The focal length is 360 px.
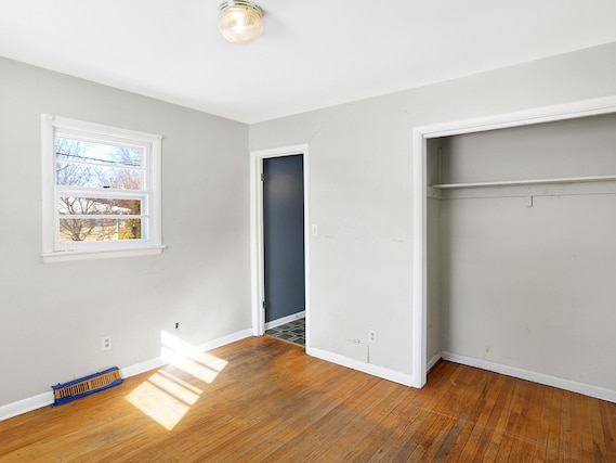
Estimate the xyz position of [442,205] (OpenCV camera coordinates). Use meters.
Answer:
(1.28, -0.25, 3.43)

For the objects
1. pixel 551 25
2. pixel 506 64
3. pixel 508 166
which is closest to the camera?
pixel 551 25

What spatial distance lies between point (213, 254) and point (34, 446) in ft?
6.60

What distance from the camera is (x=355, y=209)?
3247mm

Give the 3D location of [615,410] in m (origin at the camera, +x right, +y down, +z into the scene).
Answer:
(2.14, 1.24, 2.52)

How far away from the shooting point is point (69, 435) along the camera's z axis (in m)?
2.22

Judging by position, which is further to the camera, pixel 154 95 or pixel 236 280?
pixel 236 280

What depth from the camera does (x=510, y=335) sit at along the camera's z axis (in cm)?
309

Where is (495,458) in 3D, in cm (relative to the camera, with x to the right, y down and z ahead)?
(107, 129, 205)

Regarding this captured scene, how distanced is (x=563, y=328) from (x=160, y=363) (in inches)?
135

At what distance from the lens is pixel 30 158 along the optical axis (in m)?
2.48

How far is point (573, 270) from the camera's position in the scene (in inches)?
111

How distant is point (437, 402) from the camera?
2666 mm

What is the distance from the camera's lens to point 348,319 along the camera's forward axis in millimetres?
3322

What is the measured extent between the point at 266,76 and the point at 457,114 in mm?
1467

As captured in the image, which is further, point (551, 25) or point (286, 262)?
point (286, 262)

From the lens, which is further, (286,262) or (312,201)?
(286,262)

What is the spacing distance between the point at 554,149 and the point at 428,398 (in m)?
2.20

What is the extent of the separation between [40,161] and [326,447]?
2719 millimetres

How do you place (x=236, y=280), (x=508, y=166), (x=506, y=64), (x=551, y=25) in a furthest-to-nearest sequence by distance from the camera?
(x=236, y=280) > (x=508, y=166) > (x=506, y=64) > (x=551, y=25)

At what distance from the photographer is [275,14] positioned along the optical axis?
1889 mm

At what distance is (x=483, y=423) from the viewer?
7.85ft

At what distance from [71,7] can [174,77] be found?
930 millimetres
